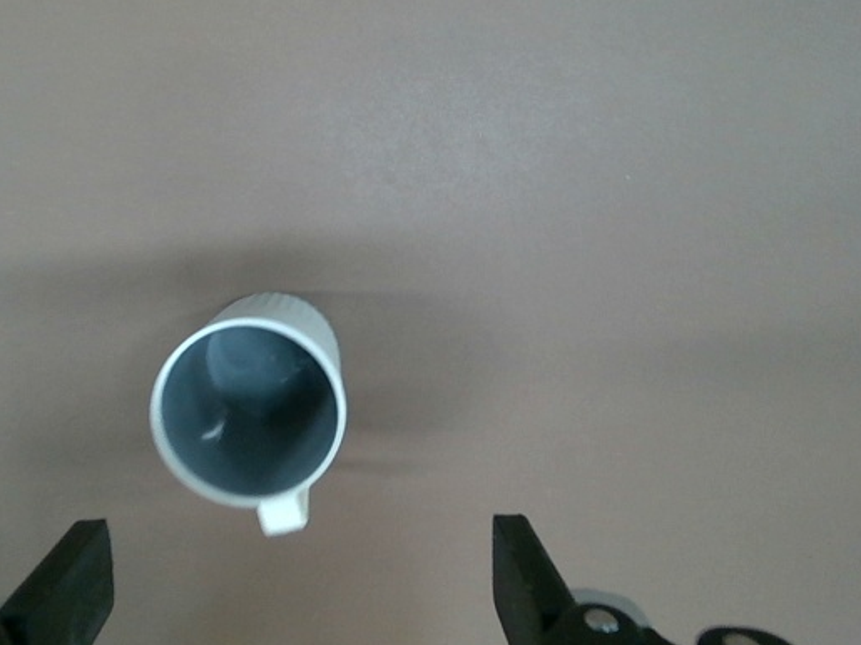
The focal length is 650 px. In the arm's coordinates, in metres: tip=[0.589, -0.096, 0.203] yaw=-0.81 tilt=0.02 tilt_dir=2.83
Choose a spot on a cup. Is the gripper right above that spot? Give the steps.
Cup: pixel (248, 410)
Spot straight below the gripper: (329, 351)
Offset right in the image ≈ -0.047 m
Offset up in the image ≈ -0.034 m
Image right, in the arm's axes = (cos(yaw), sin(yaw)) = (cos(-0.81), sin(-0.81)) = (0.689, -0.724)
Image up, in the arm's axes = (-sin(yaw), cos(yaw)) = (0.724, 0.689)
Move = offset right * image right + offset up * image up = -0.047 * (0.689, -0.724) + (-0.034) * (0.724, 0.689) = (-0.057, 0.011) m
Target = tip + move = (0.589, -0.096) + (-0.057, 0.011) = (0.532, -0.085) m
Length of the move = sqrt((-0.057)^2 + 0.011^2) = 0.058 m
Lined up (within 0.02 m)? 0.058 >= 0.02, so no
